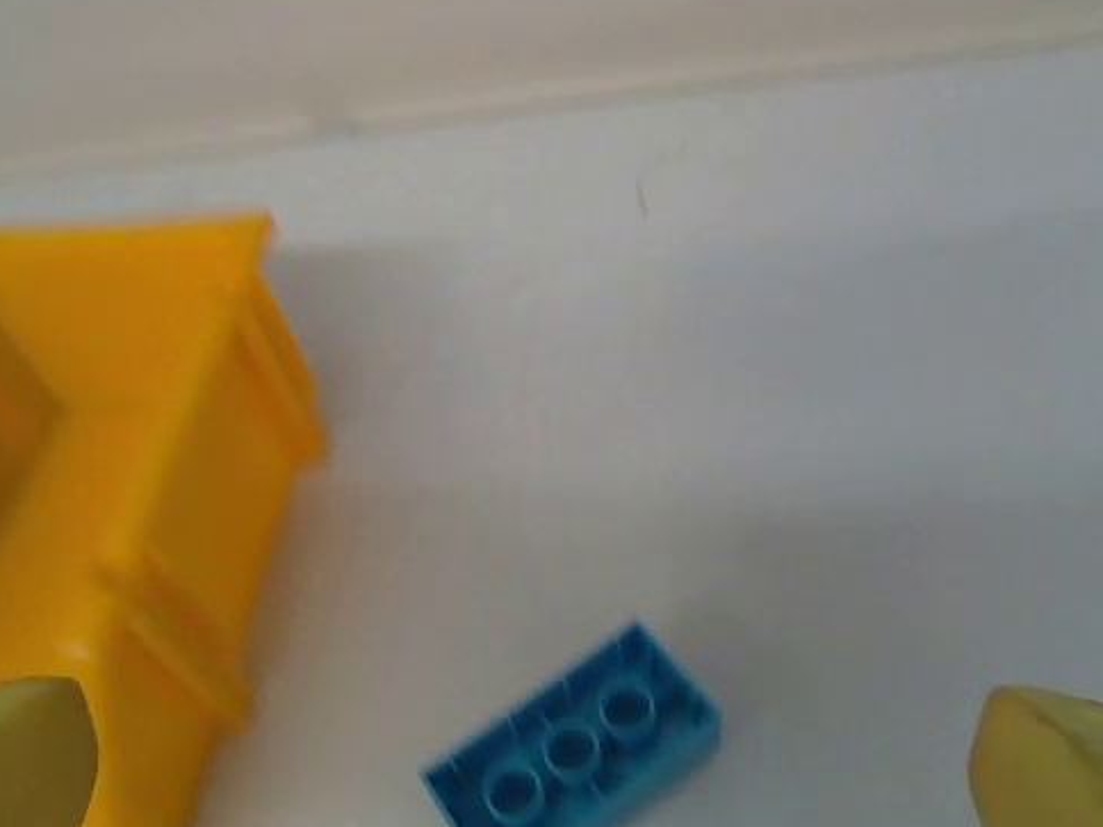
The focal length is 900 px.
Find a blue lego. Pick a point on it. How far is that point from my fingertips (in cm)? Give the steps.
Where the fingertips would meet: at (534, 727), depth ~ 9.4 cm
Blue lego: at (621, 727), depth ~ 21.0 cm
Forward = object depth - fingertip depth = 21.0 - 9.4 = 11.6 cm
Right of the fingertips ~ 2.2 cm
Down from the fingertips ~ 4.2 cm
Total distance = sqrt(forward**2 + right**2 + down**2) = sqrt(11.6**2 + 2.2**2 + 4.2**2) = 12.5 cm
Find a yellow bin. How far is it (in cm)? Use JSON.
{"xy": [58, 424], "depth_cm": 32.1}
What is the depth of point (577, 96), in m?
0.434
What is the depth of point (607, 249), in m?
0.352
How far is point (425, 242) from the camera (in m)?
0.373
